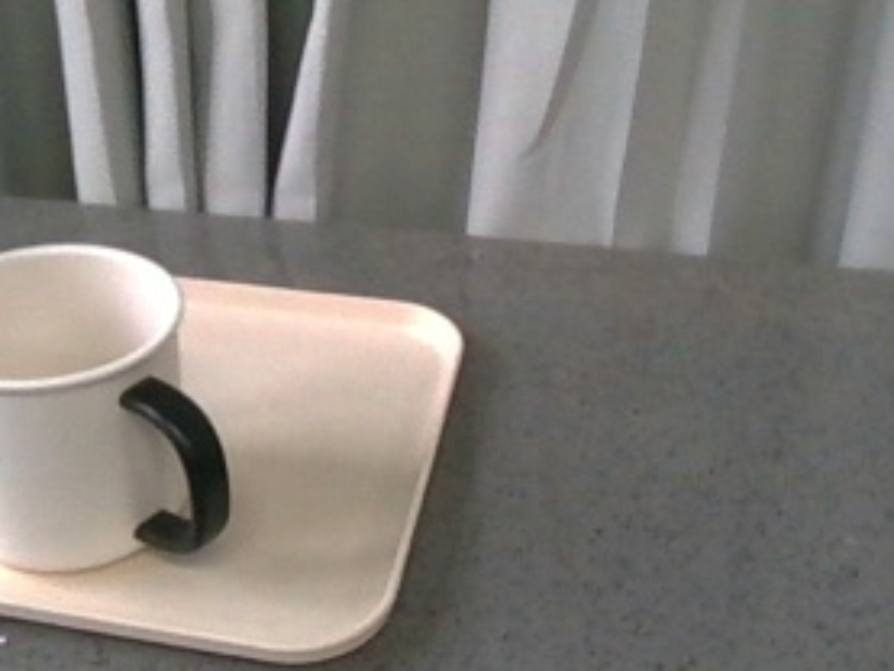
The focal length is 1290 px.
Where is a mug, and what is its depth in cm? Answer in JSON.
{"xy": [75, 443], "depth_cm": 41.7}
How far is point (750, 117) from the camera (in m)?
0.630
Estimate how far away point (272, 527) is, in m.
0.481
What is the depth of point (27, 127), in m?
0.733
